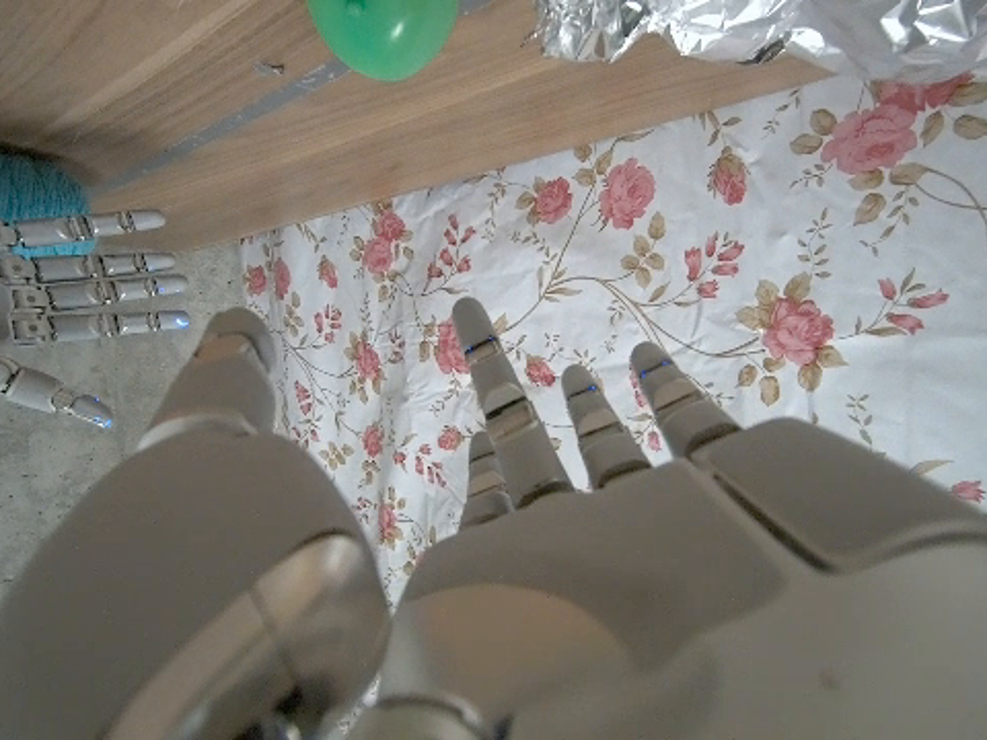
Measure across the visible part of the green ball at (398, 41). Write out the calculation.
Actual size ~ 5.3 cm
Endpoints: (325, 41), (445, 41)
Apparent size = 445 - 325 = 120 px
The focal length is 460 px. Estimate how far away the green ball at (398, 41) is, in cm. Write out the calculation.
Depth = focal length * actual size / apparent size = 460 * 5.3 / 120 = 20.3 cm
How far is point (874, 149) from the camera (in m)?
0.39
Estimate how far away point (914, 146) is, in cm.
38.1
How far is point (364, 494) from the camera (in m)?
0.80
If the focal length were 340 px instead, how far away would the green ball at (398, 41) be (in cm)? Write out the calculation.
Depth = focal length * actual size / apparent size = 340 * 5.3 / 120 = 15.0 cm
